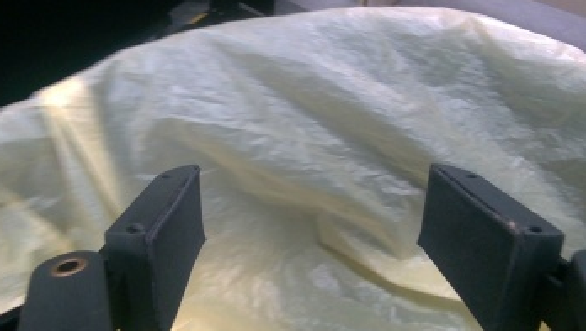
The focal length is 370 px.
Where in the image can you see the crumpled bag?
(344, 128)

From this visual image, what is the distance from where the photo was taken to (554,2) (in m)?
1.17

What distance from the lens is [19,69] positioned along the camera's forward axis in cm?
107.9

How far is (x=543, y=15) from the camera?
1.64m

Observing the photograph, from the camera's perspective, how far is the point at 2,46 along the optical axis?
3.306ft

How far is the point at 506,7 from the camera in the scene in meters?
1.71

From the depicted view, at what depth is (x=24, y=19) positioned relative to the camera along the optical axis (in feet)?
3.31

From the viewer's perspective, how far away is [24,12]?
1.00 metres

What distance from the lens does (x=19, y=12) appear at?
0.99m
